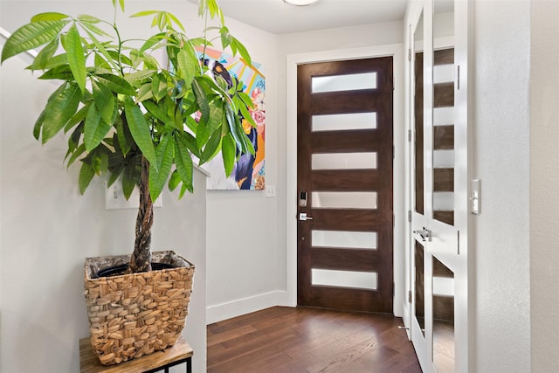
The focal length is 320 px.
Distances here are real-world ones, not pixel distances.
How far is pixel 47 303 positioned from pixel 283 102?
2.46 metres

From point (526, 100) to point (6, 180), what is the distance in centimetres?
150

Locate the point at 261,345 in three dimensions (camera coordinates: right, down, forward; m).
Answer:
(-0.13, 1.14, 2.29)

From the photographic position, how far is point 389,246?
2.86m

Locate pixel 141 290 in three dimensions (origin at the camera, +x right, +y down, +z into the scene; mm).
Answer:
(-425, 319, 979)

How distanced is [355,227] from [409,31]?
1691 millimetres

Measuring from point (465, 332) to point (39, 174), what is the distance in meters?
1.61

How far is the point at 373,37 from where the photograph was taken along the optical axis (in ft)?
9.50

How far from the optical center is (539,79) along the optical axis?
0.70m

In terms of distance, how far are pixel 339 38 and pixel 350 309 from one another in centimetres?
251

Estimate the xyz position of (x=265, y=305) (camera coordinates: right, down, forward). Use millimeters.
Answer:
(-135, 1117, 2998)

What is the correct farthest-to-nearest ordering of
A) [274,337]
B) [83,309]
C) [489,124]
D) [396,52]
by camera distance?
[396,52]
[274,337]
[83,309]
[489,124]

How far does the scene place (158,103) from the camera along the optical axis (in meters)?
0.89

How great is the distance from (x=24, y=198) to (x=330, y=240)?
2388 mm

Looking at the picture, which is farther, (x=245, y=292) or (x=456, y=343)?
(x=245, y=292)

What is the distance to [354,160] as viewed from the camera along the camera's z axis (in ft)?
9.66

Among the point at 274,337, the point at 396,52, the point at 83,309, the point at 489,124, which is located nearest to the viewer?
the point at 489,124

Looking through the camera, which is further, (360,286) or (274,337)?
(360,286)

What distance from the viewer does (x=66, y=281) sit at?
116 cm

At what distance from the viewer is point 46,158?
3.66ft

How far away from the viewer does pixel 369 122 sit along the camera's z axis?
2918 millimetres

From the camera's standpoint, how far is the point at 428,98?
1771 mm

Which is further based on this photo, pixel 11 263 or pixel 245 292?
pixel 245 292
